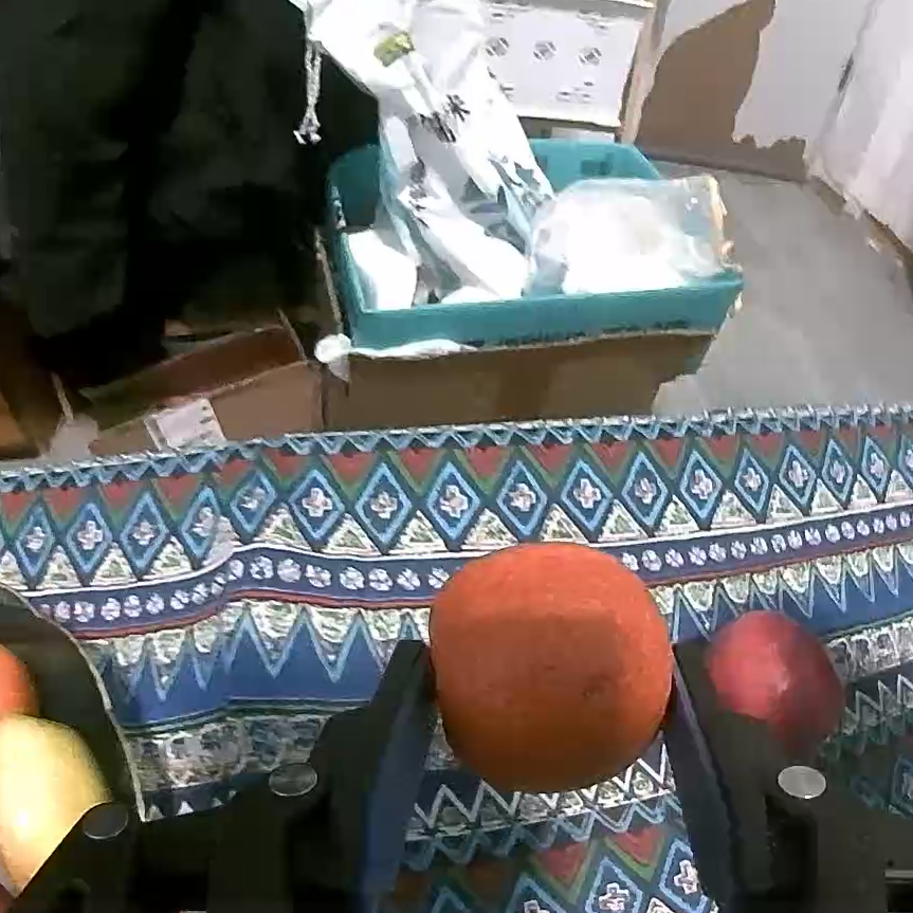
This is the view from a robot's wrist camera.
Prompt: Swiping on a touchscreen showing this image from the red apple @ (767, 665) straight over to the orange @ (549, 642), would the swipe go right or left?
Response: Left

Prompt: From the camera's view, which way should the red apple not be slid if it is meant to get closer to the orange @ (549, 642) sideways: left or right?
Response: Right

Prompt: In a depth image where larger numbers mean farther from the camera, which would have the larger value, the orange @ (549, 642) or the red apple?
Response: The red apple

